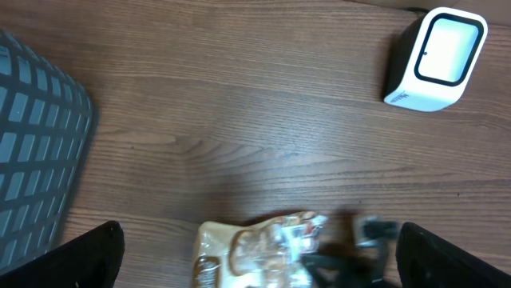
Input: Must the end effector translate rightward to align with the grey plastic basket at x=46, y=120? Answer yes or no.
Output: no
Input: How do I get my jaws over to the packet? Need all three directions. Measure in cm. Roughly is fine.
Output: left by 2 cm, down by 23 cm, forward by 19 cm
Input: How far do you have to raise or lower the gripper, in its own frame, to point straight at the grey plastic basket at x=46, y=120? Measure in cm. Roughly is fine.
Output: down by 2 cm
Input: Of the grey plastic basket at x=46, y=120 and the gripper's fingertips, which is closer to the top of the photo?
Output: the grey plastic basket at x=46, y=120
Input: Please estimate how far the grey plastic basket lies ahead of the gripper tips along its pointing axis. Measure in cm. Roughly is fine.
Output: around 18 cm
